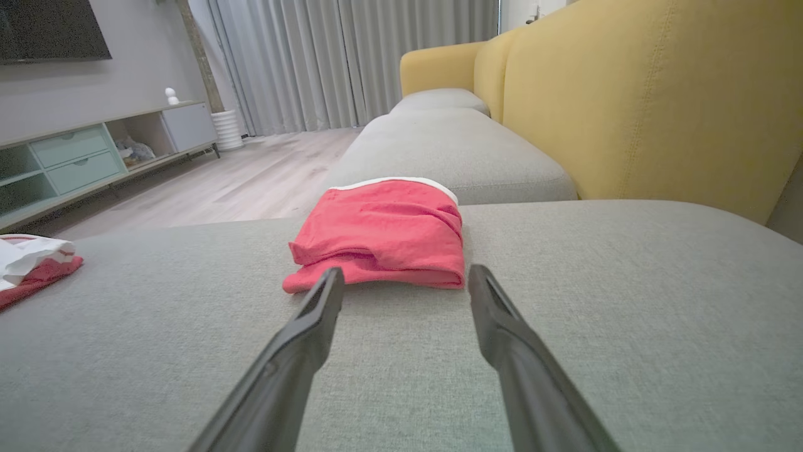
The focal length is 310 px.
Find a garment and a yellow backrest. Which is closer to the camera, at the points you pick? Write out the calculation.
Garment: at (383, 225), depth: about 27.2 cm
Yellow backrest: at (654, 83), depth: about 45.4 cm
Compare the depths: 27.2 < 45.4
Closer: garment
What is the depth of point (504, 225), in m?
0.36
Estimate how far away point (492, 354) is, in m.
0.08
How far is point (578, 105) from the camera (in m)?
0.65
